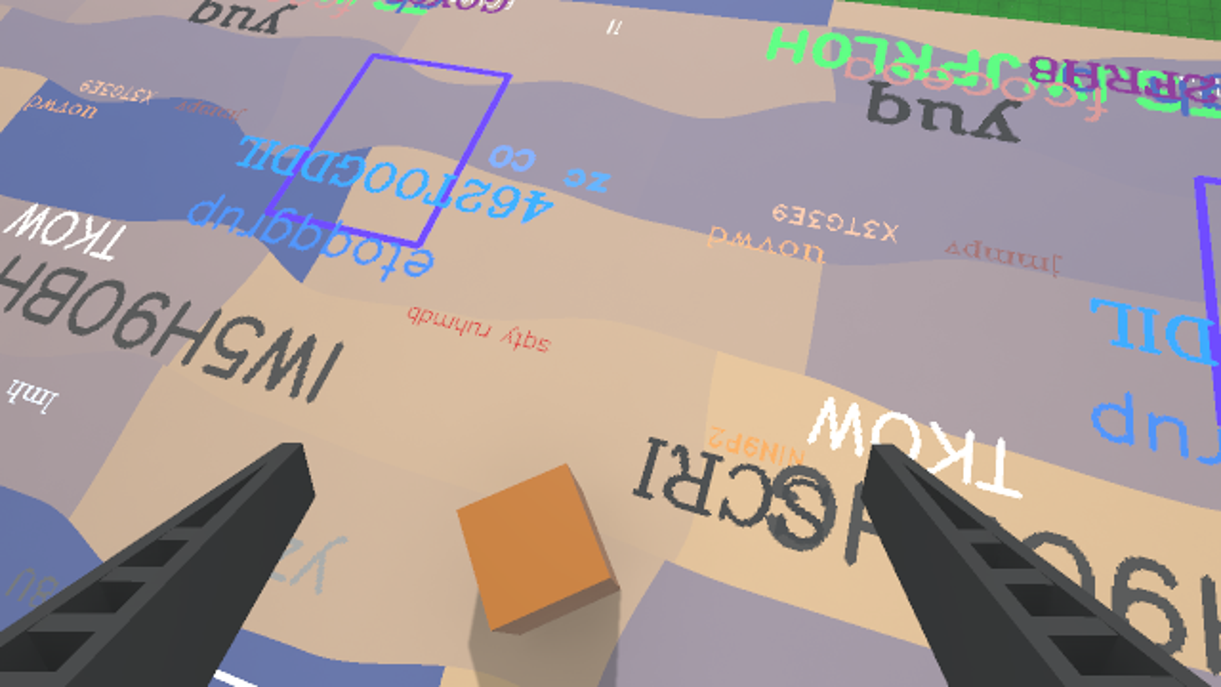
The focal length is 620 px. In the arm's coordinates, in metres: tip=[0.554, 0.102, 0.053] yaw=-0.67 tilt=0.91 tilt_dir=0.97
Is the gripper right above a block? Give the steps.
Block: at (537, 552)
Spot straight below the gripper: (628, 555)
Error right in the image ~ -0.020 m
Error up in the image ~ -0.003 m
Image right, in the arm's axes = (cos(yaw), sin(yaw)) = (cos(-0.67), sin(-0.67)) = (0.784, -0.621)
Image up, in the arm's axes = (-sin(yaw), cos(yaw)) = (0.621, 0.784)
Move = error right * image right + error up * image up = -0.020 * (0.784, -0.621) + (-0.003) * (0.621, 0.784) = (-0.018, 0.010) m
Goal = tip + move = (0.554, 0.102) + (-0.018, 0.010) = (0.536, 0.112) m
Length of the move = sqrt((-0.018)**2 + 0.010**2) = 0.021 m
Lined up (within 0.02 m)? 0.021 >= 0.02, so no
